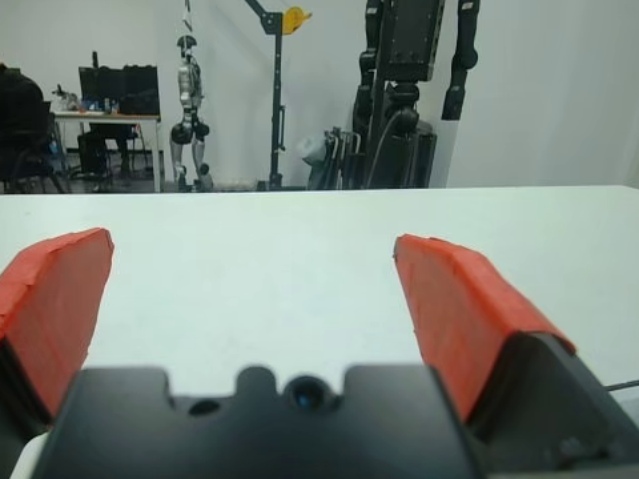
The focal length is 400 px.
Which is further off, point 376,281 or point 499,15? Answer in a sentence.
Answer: Between point 499,15 and point 376,281, the one that lies farther from the camera is point 499,15.
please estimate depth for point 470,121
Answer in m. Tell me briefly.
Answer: In camera coordinates, point 470,121 has a depth of 2.05 m.
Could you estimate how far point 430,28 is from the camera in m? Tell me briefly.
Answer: The picture puts point 430,28 at a depth of 1.62 m.
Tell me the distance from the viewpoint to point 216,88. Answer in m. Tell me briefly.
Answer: The distance from the camera to point 216,88 is 2.49 m.
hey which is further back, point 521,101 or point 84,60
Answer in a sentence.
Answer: Of the pair point 521,101 and point 84,60, the one farther out is point 84,60.
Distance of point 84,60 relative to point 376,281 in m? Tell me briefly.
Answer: The straight-line distance between point 376,281 and point 84,60 is 4.18 m.
